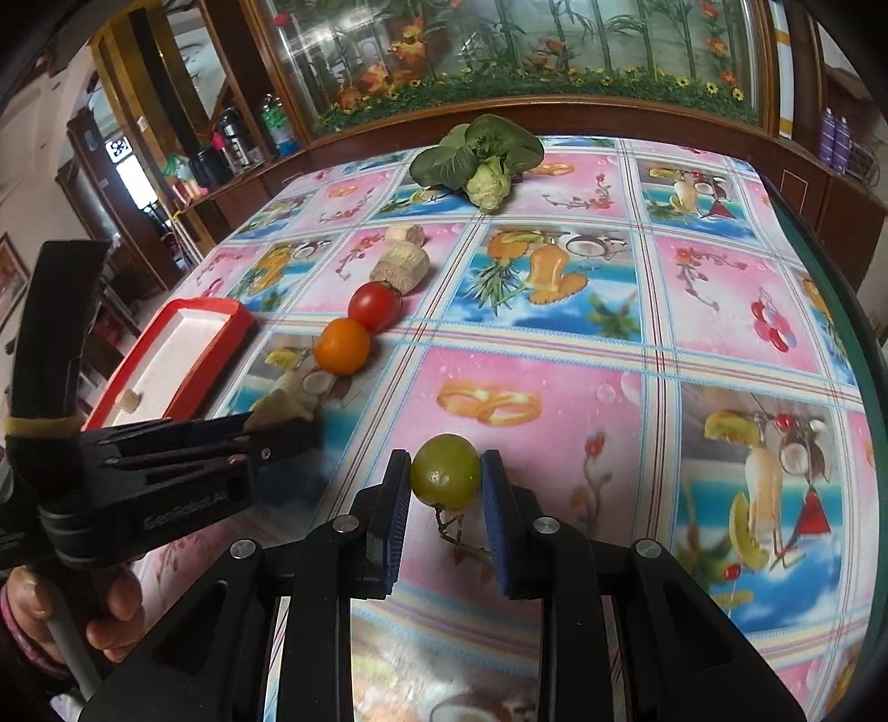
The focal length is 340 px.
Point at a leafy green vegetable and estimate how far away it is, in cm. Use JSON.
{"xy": [479, 159], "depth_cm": 26.9}
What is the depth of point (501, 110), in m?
0.83
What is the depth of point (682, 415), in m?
0.14
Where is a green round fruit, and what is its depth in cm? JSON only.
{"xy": [445, 470], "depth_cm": 10.6}
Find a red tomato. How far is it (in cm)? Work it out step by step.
Location: (374, 304)
Opposite edges: (355, 291), (396, 321)
Span in pixels = sqrt((396 - 355)^2 + (321 - 291)^2) = 51 px
Actual span: about 3.2 cm
Depth = focal length * actual span / span in pixels = 340 * 3.2 / 51 = 21.3 cm
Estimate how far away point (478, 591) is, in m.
0.12
